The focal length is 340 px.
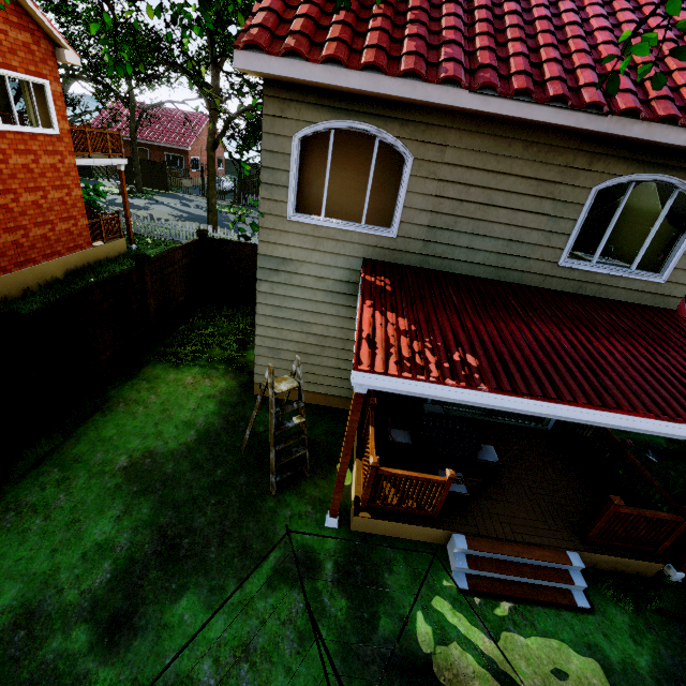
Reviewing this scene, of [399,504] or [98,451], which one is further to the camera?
[98,451]

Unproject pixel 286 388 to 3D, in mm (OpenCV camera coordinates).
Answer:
(-896, 725, 5461)

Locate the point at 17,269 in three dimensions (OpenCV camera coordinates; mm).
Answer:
(-9773, -2206, 10305)

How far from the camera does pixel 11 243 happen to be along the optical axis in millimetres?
9984

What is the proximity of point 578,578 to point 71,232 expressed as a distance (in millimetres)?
16536

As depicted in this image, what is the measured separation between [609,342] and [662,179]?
290 centimetres

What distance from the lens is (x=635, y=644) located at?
15.4 feet

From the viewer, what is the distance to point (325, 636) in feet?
14.0

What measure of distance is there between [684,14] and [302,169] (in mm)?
7622

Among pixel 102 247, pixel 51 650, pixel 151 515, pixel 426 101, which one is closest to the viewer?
pixel 51 650

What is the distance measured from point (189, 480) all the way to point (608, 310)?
7.95 m

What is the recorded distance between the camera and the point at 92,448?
6.15m

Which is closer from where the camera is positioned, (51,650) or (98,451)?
(51,650)

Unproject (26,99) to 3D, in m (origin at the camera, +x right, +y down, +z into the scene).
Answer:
(-10.04, -7.73, 10.88)

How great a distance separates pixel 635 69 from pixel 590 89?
134 cm

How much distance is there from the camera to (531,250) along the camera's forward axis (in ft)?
20.3

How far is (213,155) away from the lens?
18406mm

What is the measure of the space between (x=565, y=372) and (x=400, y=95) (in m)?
4.41

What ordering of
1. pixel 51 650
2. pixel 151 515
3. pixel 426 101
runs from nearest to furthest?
pixel 51 650, pixel 426 101, pixel 151 515

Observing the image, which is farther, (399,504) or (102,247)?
(102,247)

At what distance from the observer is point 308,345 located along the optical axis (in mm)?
7418

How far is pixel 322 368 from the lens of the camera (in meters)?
7.66

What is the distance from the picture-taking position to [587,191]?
5703 millimetres
